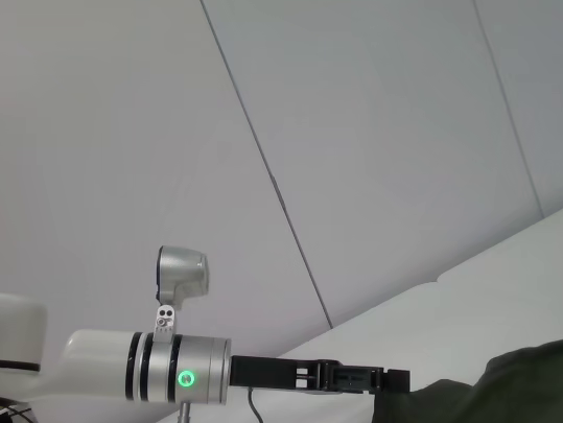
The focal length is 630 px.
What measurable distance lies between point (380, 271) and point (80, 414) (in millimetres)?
453

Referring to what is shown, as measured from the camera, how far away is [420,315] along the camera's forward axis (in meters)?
0.806

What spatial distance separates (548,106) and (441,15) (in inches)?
9.10

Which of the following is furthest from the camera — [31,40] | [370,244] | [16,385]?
[370,244]

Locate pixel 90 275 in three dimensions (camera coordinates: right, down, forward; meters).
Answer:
(-0.242, 0.081, 0.806)

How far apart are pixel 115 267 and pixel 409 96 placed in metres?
0.477

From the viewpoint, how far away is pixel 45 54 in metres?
0.771

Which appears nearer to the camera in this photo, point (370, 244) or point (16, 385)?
point (16, 385)

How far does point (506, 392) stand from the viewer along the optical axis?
0.535 meters

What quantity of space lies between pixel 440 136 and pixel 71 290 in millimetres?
560

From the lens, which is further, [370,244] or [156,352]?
[370,244]

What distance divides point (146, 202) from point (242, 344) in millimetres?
235

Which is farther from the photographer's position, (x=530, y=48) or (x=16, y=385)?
(x=530, y=48)

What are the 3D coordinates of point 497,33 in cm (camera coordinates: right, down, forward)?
(32.2, -26.5, 95.4)

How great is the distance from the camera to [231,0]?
0.831 meters

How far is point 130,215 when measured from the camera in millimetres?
814

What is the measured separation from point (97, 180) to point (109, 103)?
0.314 ft

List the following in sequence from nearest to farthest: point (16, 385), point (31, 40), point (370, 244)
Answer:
point (16, 385)
point (31, 40)
point (370, 244)

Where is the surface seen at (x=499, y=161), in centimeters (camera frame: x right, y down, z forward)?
(33.6, -7.7, 97.6)

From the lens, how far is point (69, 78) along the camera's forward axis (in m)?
0.780

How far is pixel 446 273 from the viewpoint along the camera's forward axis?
92.5 cm

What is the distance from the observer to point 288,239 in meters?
0.881

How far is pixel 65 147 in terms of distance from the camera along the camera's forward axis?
78.5 cm
